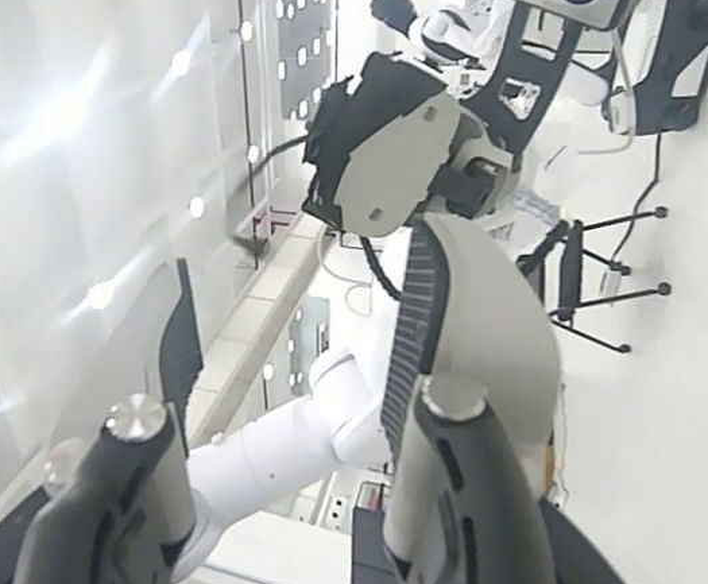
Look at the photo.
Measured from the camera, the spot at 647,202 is 325.2 cm away.
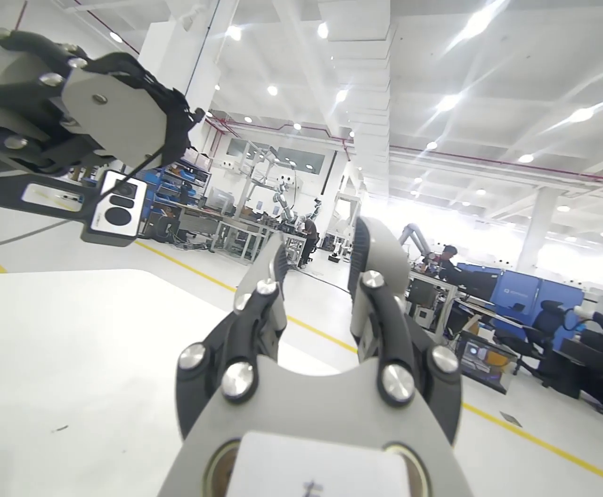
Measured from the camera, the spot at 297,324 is 225.1 cm away.
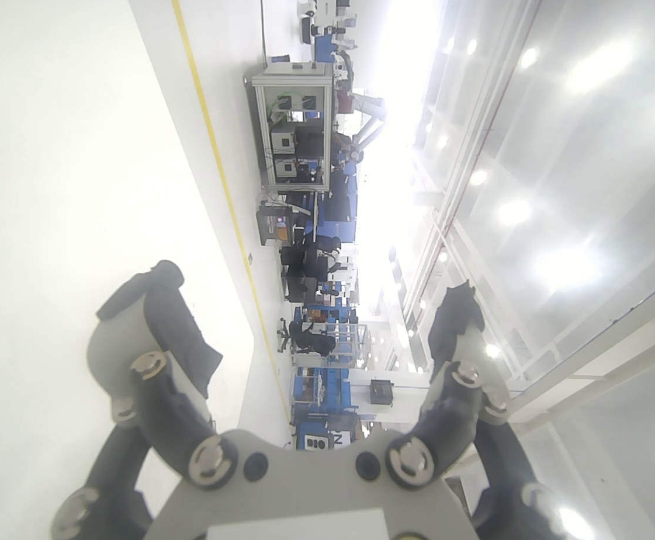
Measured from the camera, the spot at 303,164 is 359.1 cm away.
